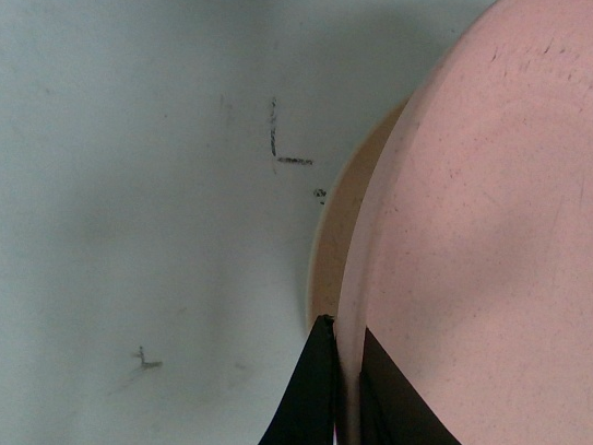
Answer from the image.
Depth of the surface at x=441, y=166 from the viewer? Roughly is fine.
13 centimetres
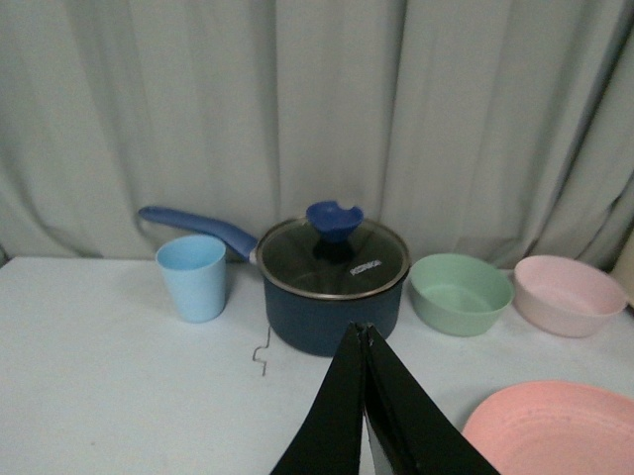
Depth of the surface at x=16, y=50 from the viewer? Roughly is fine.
40 centimetres
